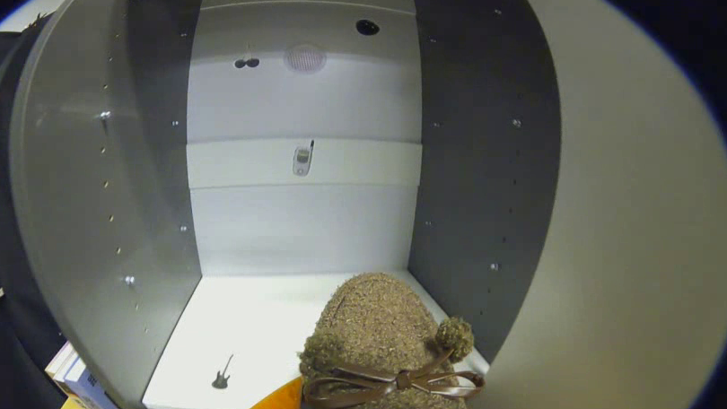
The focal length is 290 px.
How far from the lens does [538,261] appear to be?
211 mm

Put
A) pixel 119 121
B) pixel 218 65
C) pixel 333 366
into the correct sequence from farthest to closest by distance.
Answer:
pixel 218 65 > pixel 119 121 > pixel 333 366

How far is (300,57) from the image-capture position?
14.80 inches

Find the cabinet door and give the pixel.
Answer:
[629, 261]

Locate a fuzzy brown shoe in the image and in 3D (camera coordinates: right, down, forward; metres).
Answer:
[382, 333], at (0.011, 0.072, 0.132)

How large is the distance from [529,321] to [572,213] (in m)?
0.105

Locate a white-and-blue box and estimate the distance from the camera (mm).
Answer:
(95,391), 202 mm

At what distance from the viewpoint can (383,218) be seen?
0.459m

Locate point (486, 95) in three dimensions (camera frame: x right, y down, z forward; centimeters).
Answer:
(13.5, -14.0, 28.0)

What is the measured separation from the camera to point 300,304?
35.5cm

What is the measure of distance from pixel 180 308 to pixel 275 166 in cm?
25.8

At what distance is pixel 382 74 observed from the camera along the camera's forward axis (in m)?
0.411

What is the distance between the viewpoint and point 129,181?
0.684ft

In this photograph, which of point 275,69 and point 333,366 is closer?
point 333,366

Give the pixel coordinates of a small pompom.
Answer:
(454, 337)

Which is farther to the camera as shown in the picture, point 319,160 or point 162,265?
point 319,160

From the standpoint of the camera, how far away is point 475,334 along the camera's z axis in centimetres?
28.5

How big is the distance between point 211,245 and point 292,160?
192mm

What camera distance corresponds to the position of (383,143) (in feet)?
1.412

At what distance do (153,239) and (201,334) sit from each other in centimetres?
13.8

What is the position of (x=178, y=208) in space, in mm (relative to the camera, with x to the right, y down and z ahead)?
(-235, -3, 326)

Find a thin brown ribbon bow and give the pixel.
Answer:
(400, 382)

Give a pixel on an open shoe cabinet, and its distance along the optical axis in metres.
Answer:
(127, 189), 0.202 metres
